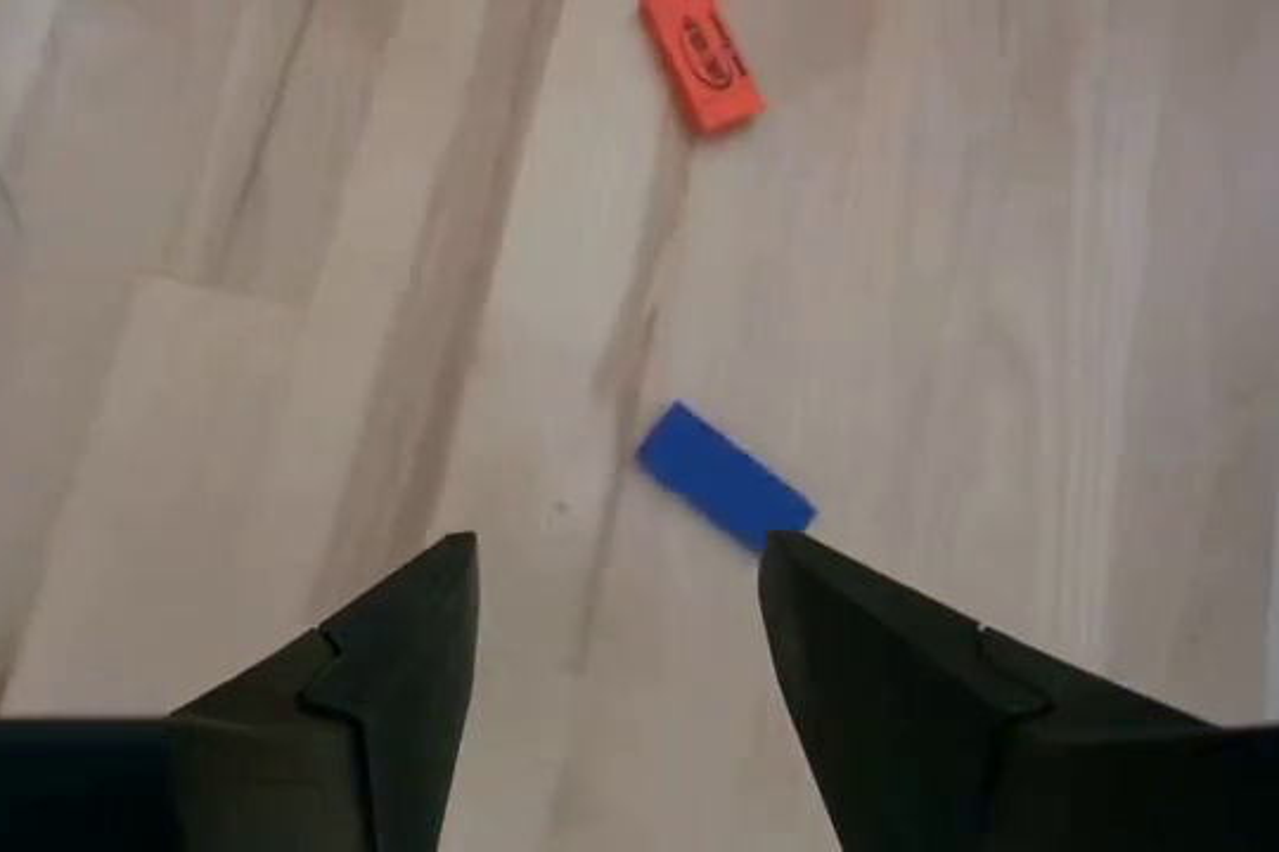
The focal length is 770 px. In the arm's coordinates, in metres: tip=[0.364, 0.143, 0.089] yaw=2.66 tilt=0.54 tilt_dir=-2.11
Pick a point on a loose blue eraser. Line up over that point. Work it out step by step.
Loose blue eraser: at (723, 474)
Spot straight below the gripper: (570, 564)
Offset right in the image ≈ 0.040 m
Offset up in the image ≈ 0.024 m
Image right, in the arm's axes = (cos(yaw), sin(yaw)) = (cos(2.66), sin(2.66)) = (-0.886, 0.463)
Image up, in the arm's axes = (-sin(yaw), cos(yaw)) = (-0.463, -0.886)
Move = offset right × image right + offset up × image up = 0.040 × (-0.886, 0.463) + 0.024 × (-0.463, -0.886) = (-0.047, -0.003) m
Goal = tip + move = (0.364, 0.143) + (-0.047, -0.003) = (0.317, 0.140) m
Distance to move = √((-0.047)² + (-0.003)²) = 0.047 m
Lined up before the move (within 0.02 m)? 0.047 ≥ 0.02, so no
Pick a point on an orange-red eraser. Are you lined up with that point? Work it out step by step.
Orange-red eraser: at (697, 57)
Spot straight below the gripper: (570, 564)
Offset right in the image ≈ 0.037 m
Offset up in the image ≈ 0.145 m
Image right, in the arm's axes = (cos(yaw), sin(yaw)) = (cos(2.66), sin(2.66)) = (-0.886, 0.463)
Image up, in the arm's axes = (-sin(yaw), cos(yaw)) = (-0.463, -0.886)
Move = offset right × image right + offset up × image up = 0.037 × (-0.886, 0.463) + 0.145 × (-0.463, -0.886) = (-0.100, -0.111) m
Goal = tip + move = (0.364, 0.143) + (-0.100, -0.111) = (0.264, 0.032) m
Distance to move = √((-0.100)² + (-0.111)²) = 0.149 m
Lined up (within 0.02 m)? 0.149 ≥ 0.02, so no
